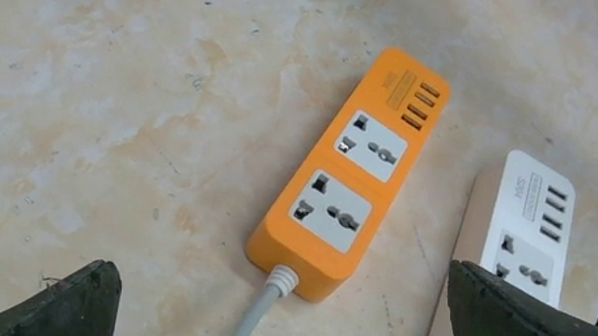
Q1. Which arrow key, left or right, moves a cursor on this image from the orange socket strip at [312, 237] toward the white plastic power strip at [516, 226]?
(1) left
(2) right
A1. (2) right

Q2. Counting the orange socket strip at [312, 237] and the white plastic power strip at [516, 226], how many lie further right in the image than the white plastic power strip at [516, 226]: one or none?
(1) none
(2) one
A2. (1) none

